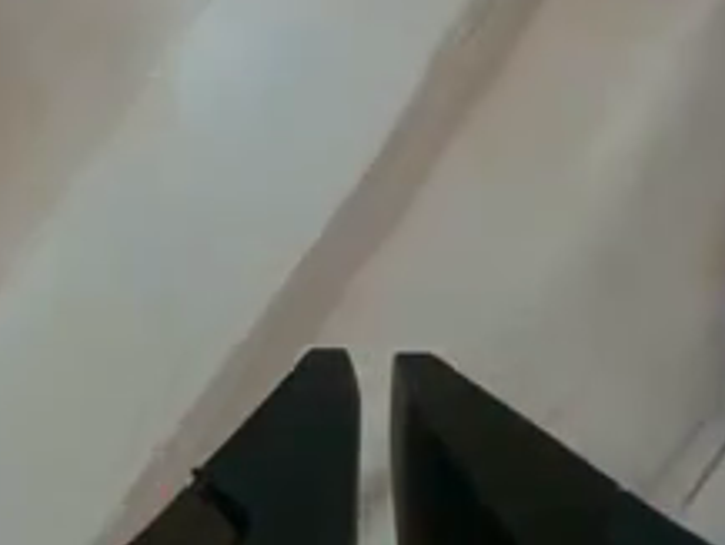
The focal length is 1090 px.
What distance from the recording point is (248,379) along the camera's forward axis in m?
0.21

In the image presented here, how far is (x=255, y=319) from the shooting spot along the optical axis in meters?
0.21

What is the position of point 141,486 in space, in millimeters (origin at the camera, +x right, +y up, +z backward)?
(-43, -41, -207)

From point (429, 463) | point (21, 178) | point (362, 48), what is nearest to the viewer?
point (429, 463)

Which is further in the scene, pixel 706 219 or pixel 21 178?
pixel 706 219

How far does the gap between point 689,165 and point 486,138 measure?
55 mm

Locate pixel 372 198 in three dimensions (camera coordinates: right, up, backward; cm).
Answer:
(0.1, 1.4, -21.1)

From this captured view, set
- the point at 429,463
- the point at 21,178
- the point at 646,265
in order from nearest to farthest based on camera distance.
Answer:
1. the point at 429,463
2. the point at 21,178
3. the point at 646,265

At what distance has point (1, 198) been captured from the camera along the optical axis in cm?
17.7

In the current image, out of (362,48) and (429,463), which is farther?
(362,48)

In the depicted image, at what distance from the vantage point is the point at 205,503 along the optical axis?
0.239 ft

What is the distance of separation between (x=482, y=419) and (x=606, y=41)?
0.501 ft

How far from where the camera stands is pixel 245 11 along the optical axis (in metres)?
0.19

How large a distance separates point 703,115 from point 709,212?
23mm

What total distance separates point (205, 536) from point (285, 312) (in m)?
0.14

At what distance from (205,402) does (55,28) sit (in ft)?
0.25

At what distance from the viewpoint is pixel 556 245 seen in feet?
0.77

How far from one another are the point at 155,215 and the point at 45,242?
0.02 metres

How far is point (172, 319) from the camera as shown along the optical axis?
0.653 ft

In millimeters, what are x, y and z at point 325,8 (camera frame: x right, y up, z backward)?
(-7, 48, -193)

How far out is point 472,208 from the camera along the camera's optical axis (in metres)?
0.22

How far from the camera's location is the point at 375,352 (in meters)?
0.22

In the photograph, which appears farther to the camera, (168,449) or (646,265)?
(646,265)
